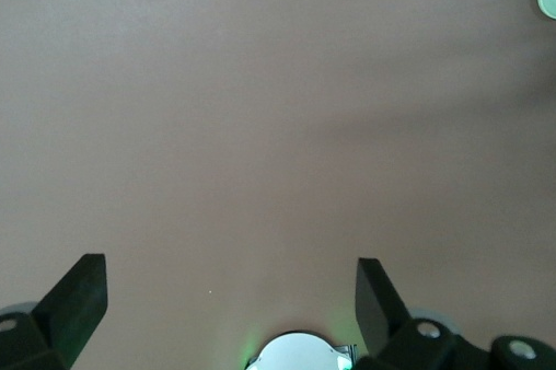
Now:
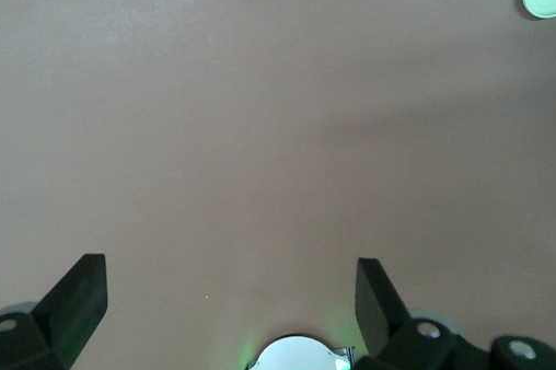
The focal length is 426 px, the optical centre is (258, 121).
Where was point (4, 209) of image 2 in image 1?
[7, 200]
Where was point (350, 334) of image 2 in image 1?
[352, 332]
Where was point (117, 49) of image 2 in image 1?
[126, 40]
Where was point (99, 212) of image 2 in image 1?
[103, 205]
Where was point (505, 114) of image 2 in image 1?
[515, 115]
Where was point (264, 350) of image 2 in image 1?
[266, 346]
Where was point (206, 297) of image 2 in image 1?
[209, 292]
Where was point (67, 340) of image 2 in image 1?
on the gripper
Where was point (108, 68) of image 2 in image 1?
[116, 59]
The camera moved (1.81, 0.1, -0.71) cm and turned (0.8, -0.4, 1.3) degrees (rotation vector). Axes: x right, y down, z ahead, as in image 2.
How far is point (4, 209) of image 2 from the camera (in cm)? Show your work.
Match in image 1: (7, 200)
Lens distortion: small
Without the rotation = (7, 200) rotated by (-0.8, 0.4, -1.3) degrees = (12, 211)
Parallax in x = 12 - 4 = 8 px, too small to triangulate
Depth by eye ≈ 69.7 cm
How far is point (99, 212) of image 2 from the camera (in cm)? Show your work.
Match in image 1: (103, 205)
Lens distortion: small
Without the rotation = (103, 205) rotated by (-0.8, 0.4, -1.3) degrees = (108, 214)
Parallax in x = 108 - 99 = 9 px, too small to triangulate
Depth by eye ≈ 69.3 cm
